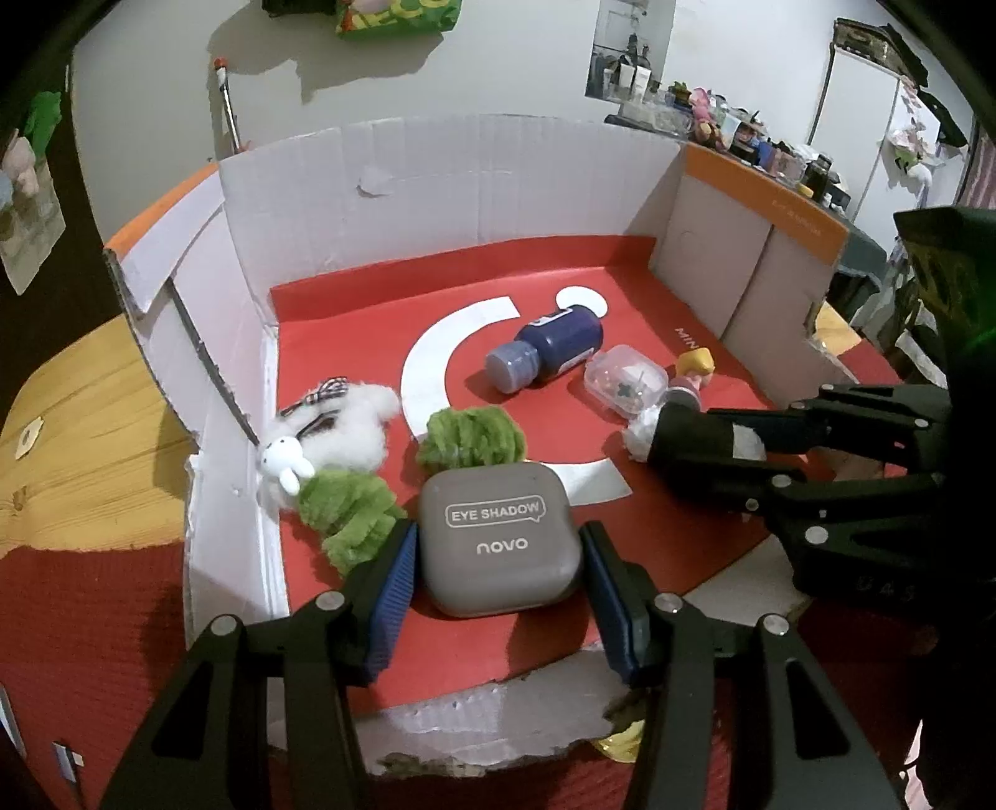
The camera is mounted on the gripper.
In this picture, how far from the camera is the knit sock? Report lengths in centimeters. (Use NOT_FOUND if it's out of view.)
NOT_FOUND
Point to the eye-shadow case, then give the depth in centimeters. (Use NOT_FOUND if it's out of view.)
column 499, row 539, 9.8 centimetres
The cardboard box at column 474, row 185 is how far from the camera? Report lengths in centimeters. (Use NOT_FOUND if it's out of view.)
approx. 16.4 centimetres
